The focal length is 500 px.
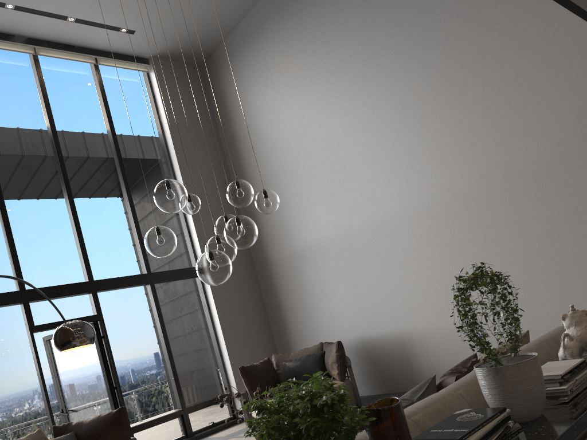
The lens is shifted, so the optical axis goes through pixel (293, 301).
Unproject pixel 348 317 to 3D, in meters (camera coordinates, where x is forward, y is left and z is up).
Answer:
(7.10, -0.78, -0.22)

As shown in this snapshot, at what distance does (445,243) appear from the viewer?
582cm

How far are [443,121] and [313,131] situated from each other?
201 centimetres

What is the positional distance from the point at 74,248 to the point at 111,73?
2.97 meters

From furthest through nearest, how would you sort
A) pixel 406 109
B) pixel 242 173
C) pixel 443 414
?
pixel 242 173 → pixel 406 109 → pixel 443 414

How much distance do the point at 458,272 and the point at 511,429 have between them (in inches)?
175

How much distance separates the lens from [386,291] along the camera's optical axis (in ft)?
21.5

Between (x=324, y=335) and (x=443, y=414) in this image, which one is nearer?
(x=443, y=414)

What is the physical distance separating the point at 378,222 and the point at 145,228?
353cm

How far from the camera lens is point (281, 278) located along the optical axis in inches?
315

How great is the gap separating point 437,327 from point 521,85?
2754mm

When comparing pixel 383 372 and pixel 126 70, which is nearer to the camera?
pixel 383 372

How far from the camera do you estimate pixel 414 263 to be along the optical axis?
6.17 metres

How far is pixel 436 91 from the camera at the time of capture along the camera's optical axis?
5.59m

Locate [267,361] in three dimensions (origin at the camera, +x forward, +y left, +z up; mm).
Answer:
(6996, 356, -839)

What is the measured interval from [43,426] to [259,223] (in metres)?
4.28

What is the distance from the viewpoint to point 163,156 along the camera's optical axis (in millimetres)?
8083

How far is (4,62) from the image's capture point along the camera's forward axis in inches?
267

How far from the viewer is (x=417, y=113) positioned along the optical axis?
19.0 ft

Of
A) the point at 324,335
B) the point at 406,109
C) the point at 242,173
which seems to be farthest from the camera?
the point at 242,173

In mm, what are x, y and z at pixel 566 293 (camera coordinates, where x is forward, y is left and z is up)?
(4950, -2695, 85)

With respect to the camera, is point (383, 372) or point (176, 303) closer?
point (383, 372)

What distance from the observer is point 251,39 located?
761cm
